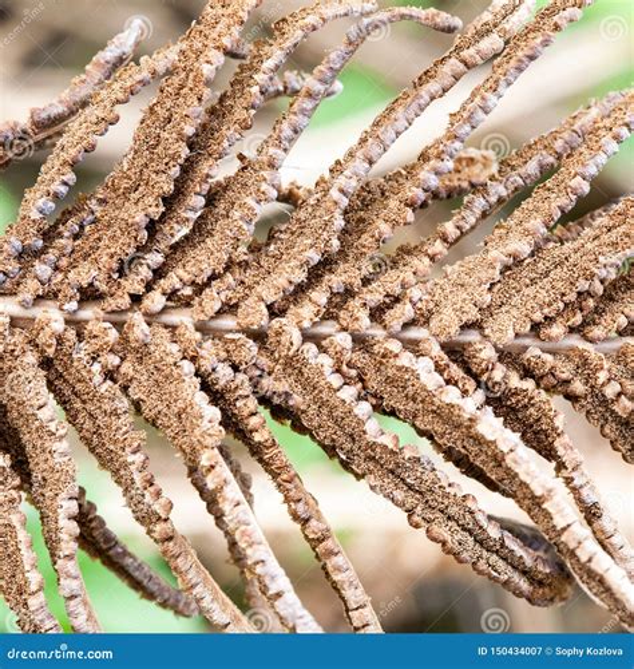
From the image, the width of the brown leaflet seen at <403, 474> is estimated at 0.2 inches.
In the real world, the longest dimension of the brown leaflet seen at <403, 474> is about 1.7 inches.
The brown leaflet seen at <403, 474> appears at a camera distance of 5.9 inches.
